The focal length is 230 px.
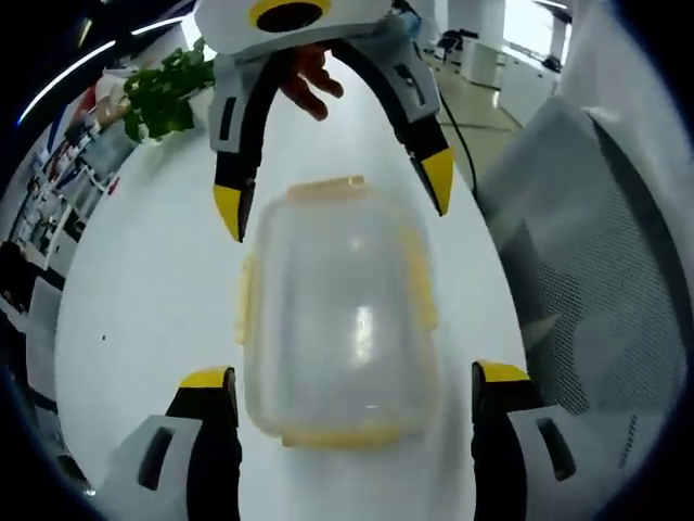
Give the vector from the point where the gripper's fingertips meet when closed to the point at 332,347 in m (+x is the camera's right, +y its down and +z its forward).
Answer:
(-0.015, 0.023, 0.062)

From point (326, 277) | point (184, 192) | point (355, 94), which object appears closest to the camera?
point (326, 277)

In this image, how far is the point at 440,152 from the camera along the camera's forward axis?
0.385 feet

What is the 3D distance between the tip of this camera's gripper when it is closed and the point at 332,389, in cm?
7.2

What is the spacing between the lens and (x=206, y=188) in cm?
31.4

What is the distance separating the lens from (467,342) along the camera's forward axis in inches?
6.90

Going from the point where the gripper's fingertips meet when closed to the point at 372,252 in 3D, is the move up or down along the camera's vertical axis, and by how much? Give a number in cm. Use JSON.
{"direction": "up", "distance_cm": 5.9}

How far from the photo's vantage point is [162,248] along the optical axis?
26.5 cm

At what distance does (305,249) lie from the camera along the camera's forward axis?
0.772 ft

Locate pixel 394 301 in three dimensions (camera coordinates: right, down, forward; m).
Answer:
(0.037, 0.035, 0.201)

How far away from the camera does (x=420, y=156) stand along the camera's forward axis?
119 millimetres

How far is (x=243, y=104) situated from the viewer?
9.5 cm

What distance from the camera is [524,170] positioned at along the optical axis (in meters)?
0.188

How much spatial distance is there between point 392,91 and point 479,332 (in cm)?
19.7

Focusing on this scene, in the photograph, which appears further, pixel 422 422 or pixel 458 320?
pixel 458 320

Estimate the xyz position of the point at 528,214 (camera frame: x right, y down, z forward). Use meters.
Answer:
(0.195, -0.052, 0.197)

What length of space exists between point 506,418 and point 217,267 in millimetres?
284

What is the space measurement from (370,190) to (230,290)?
0.644 ft

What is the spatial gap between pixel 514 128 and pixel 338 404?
2.755 meters

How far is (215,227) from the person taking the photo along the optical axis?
0.267 meters

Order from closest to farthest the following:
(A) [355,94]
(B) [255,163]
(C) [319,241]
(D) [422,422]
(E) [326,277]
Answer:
(B) [255,163] → (D) [422,422] → (E) [326,277] → (C) [319,241] → (A) [355,94]

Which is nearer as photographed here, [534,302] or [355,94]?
[534,302]

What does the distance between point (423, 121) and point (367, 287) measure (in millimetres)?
147

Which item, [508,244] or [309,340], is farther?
[508,244]

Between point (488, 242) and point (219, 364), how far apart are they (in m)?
0.306

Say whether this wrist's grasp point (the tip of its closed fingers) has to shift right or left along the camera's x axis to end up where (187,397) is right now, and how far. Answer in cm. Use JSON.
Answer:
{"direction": "left", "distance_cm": 6.0}

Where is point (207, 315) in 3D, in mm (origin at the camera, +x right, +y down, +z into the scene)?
(-157, 58, 208)
